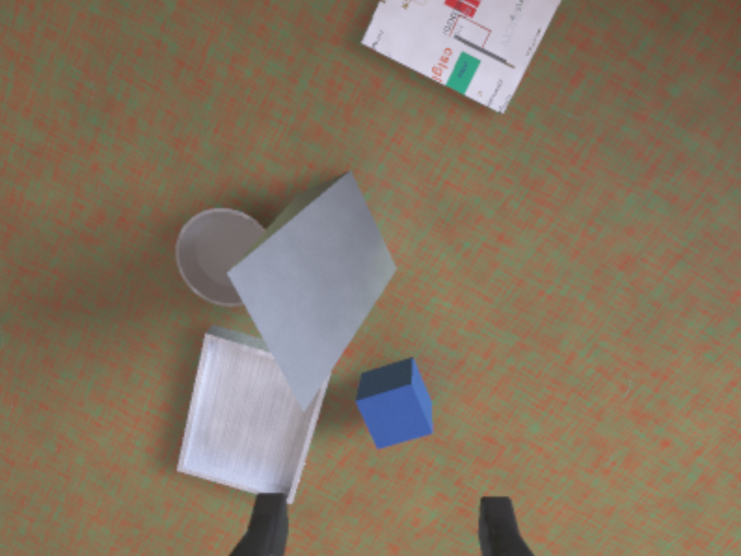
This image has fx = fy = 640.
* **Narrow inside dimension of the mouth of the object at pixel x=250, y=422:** 0.08 m
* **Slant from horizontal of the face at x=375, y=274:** 77 degrees
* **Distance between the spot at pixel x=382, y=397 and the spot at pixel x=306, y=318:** 0.12 m
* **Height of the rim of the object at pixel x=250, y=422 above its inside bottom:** 0.01 m
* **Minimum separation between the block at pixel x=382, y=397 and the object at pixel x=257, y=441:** 0.02 m
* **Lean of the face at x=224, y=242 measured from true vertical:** 90 degrees
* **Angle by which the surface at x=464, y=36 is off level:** 9 degrees
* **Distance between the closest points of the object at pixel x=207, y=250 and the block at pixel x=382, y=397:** 0.09 m
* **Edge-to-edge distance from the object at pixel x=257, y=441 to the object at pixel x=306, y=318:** 0.05 m
